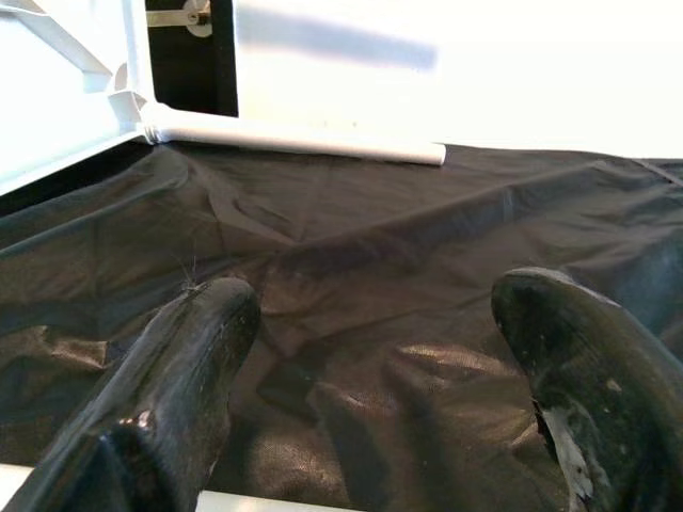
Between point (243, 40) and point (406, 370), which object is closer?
point (406, 370)

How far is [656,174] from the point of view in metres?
0.536

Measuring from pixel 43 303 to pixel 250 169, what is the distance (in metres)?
0.286

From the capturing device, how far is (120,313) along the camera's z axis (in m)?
0.222

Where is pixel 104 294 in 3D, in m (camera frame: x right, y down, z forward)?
(-0.130, 0.025, 0.234)

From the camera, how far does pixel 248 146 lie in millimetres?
530

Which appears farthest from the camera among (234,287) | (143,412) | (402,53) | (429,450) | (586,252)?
(402,53)

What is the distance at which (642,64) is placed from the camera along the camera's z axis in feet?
2.151

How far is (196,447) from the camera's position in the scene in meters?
0.068

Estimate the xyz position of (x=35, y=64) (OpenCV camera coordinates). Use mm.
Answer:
(-249, -150, 349)

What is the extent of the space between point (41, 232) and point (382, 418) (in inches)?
10.40

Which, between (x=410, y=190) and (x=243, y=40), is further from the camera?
(x=243, y=40)

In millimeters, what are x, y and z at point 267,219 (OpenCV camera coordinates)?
(-61, -24, 348)

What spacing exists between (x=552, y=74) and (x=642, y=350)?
727 mm

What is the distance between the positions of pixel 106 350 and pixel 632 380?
0.204m

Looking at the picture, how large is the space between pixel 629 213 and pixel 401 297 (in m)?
0.299

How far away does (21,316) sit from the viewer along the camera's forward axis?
0.690 feet

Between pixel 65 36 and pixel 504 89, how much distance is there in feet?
1.924

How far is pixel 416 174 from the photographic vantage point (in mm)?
497

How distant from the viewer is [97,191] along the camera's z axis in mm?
373

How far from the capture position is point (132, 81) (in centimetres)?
48.9

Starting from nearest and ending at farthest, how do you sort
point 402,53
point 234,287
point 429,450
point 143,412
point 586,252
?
point 143,412
point 234,287
point 429,450
point 586,252
point 402,53

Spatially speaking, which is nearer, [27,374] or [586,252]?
[27,374]
